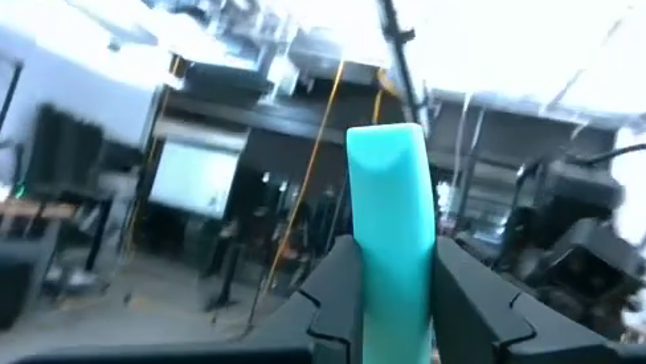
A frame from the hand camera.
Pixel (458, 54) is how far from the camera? About 383.2 cm
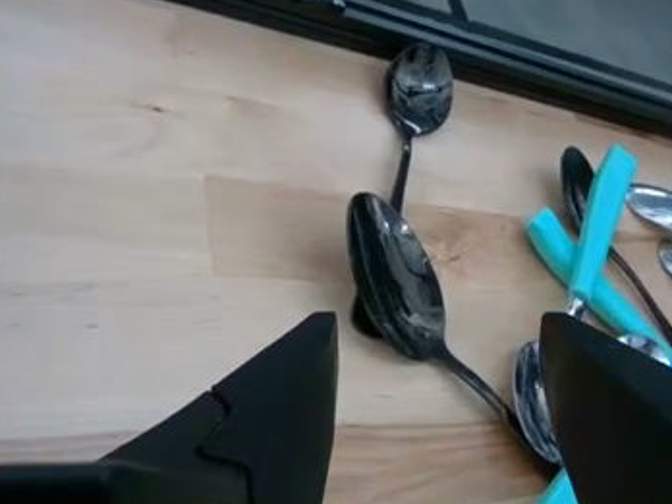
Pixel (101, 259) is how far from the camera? About 20.4 cm
